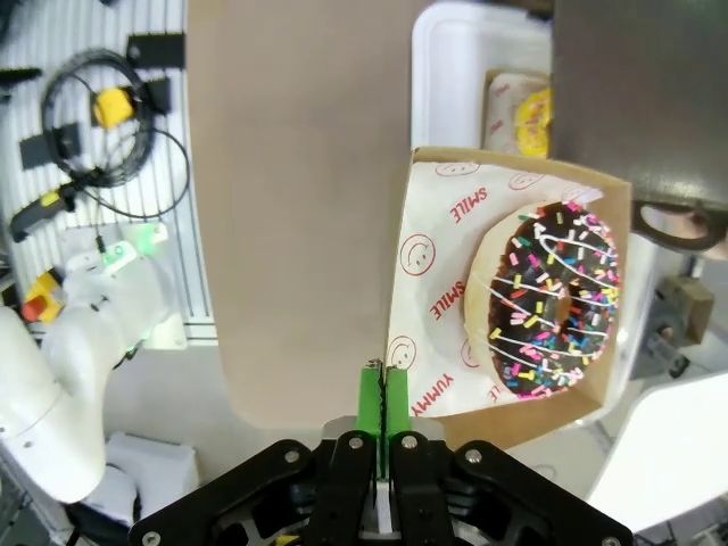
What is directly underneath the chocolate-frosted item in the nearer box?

White paper with red print

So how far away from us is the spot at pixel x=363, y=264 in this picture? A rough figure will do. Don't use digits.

five hundred four millimetres

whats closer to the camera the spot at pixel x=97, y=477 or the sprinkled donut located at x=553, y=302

the sprinkled donut located at x=553, y=302

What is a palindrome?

A palindrome is a word or phrase that reads the same forwards and backwards.

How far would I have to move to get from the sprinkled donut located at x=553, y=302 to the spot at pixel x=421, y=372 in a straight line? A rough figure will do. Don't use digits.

sixty-six millimetres

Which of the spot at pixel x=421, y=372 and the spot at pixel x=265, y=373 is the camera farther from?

the spot at pixel x=265, y=373

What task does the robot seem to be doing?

Handling boxed donuts

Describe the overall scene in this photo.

A gripper with green fingertips reaches in from the bottom edge, over a workspace with a large plain brown surface. On the right are open boxes lined with printed paper and holding food, while a white robot arm and a coiled black cable are on the left.

